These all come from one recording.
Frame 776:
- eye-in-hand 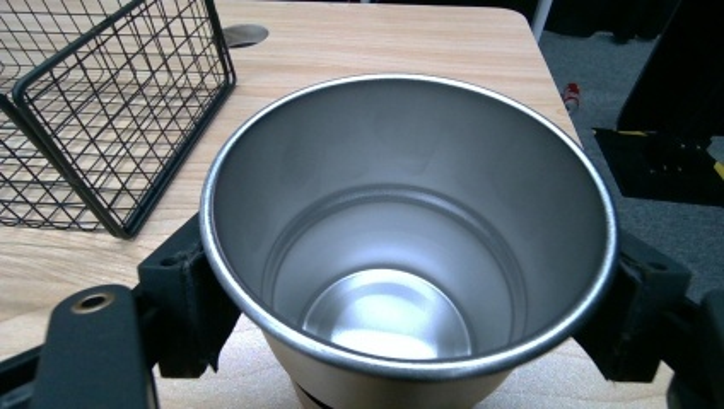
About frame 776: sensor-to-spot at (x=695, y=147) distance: 990 mm
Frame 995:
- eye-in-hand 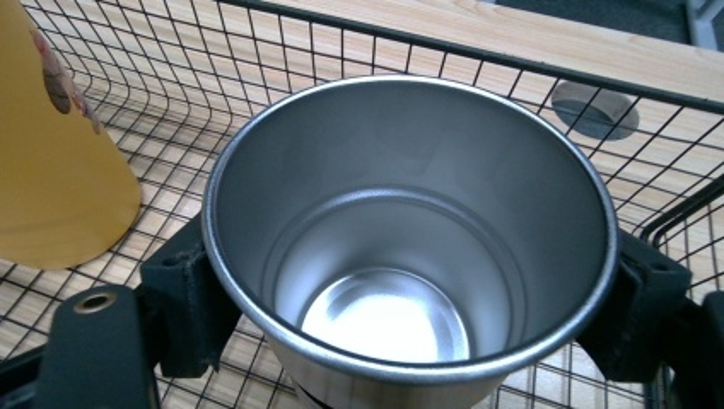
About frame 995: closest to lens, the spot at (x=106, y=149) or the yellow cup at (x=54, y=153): The yellow cup at (x=54, y=153)
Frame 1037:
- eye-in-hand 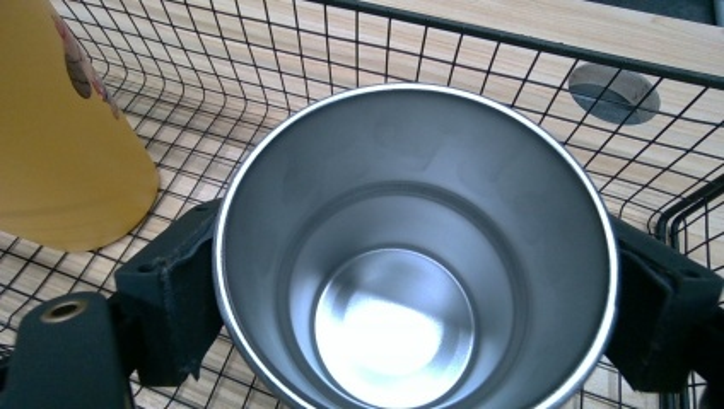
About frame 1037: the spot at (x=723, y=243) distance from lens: 166 mm
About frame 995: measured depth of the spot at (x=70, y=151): 125 mm
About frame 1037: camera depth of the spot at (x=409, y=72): 221 mm
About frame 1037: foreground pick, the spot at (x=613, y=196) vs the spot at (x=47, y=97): The spot at (x=47, y=97)
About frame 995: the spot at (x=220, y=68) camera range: 227 mm
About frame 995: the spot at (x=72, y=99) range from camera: 124 mm
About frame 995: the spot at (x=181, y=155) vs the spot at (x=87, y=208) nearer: The spot at (x=87, y=208)
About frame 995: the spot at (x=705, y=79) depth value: 231 mm
